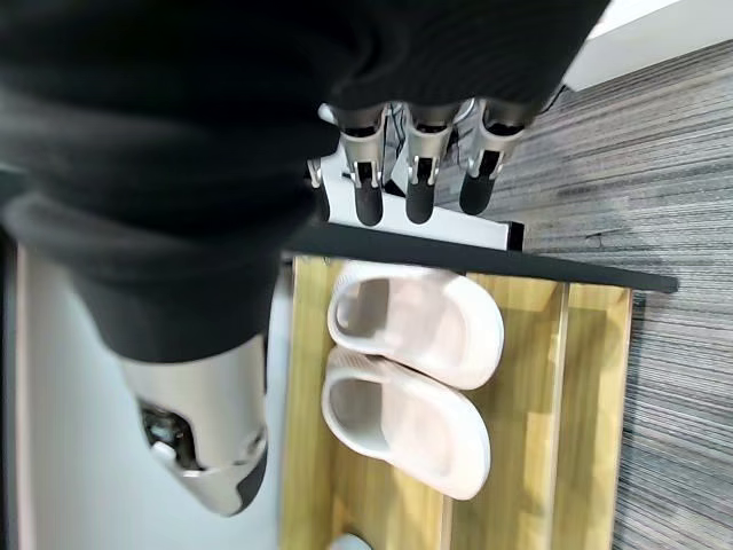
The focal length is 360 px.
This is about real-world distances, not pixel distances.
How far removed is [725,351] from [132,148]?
615 mm

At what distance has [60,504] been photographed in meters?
0.332

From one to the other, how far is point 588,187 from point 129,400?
68.0 centimetres

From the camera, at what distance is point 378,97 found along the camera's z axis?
0.070 meters

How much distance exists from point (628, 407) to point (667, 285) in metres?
0.181

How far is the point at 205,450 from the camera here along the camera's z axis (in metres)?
0.061

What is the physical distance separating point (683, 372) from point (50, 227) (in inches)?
24.85

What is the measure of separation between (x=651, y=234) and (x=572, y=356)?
0.671 feet

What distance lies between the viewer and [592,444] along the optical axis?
1.486ft

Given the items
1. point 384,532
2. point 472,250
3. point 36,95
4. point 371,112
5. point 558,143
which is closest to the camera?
point 36,95

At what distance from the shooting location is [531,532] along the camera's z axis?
1.182 feet

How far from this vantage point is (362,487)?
1.351 feet

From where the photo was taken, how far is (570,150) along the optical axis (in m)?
0.579

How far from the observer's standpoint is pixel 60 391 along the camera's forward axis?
12.78 inches

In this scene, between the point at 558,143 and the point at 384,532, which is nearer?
the point at 384,532

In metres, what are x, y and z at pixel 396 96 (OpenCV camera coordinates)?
(0.009, -0.039, 0.070)

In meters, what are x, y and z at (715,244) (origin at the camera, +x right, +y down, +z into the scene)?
(0.445, -0.061, 0.433)

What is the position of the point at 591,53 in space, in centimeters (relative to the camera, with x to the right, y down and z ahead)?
(32.8, -33.1, 48.6)

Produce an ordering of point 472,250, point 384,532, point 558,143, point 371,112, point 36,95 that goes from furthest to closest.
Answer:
point 558,143
point 384,532
point 472,250
point 371,112
point 36,95

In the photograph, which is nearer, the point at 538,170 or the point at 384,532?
the point at 384,532

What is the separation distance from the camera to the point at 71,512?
1.115 ft

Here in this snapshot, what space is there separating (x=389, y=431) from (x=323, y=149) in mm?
304
